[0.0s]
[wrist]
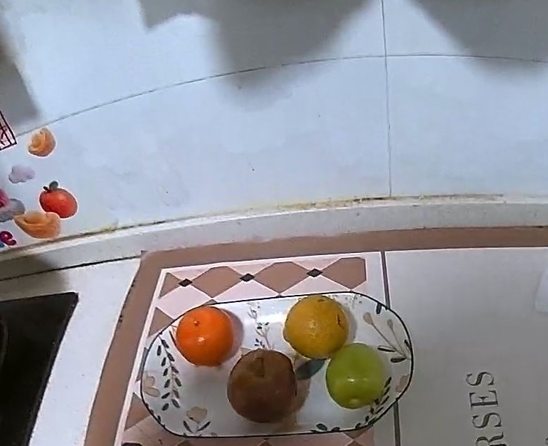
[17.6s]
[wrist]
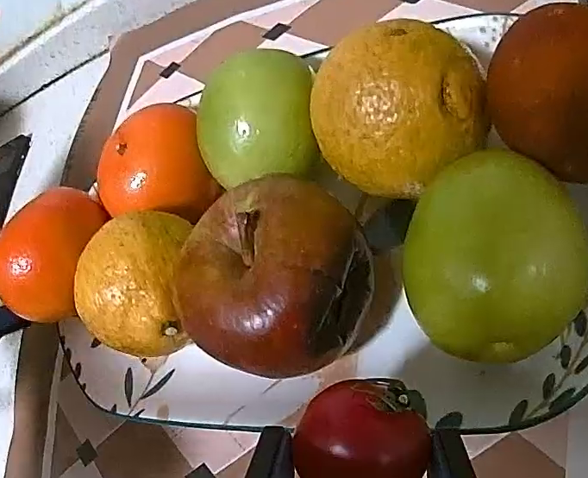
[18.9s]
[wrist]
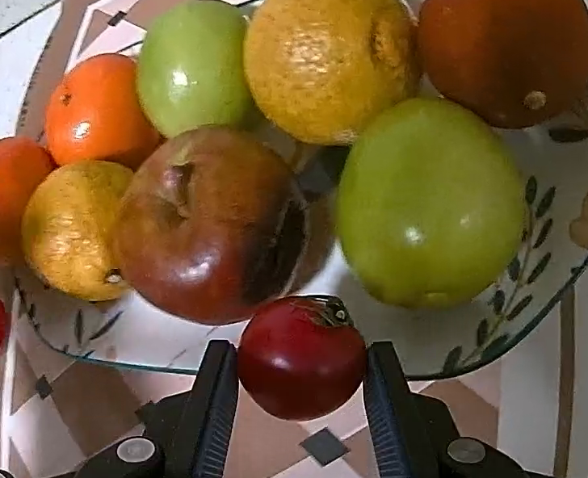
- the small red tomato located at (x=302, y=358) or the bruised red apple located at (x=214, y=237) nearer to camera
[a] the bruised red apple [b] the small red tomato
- b
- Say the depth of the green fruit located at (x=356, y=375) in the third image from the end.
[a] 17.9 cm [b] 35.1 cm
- b
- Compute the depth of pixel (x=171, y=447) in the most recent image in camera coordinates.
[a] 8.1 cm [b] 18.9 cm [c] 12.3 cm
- a
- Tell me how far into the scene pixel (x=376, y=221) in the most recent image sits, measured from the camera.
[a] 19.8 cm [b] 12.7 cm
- b
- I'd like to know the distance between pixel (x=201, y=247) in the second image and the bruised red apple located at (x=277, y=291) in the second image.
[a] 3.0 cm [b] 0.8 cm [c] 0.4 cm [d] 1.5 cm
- a
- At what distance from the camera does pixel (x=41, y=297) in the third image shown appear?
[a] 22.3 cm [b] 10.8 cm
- a
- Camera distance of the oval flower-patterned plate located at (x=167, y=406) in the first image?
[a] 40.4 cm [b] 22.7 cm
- a
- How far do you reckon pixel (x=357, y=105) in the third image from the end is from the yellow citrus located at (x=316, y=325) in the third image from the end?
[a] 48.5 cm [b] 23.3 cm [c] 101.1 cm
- b
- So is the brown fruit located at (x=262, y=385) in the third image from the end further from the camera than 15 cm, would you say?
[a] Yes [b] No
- a
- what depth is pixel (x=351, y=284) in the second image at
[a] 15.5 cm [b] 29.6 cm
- a
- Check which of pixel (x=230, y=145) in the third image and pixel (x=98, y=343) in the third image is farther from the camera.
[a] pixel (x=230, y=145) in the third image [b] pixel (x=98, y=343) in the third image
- b
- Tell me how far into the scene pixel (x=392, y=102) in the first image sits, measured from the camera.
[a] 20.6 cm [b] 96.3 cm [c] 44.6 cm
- c
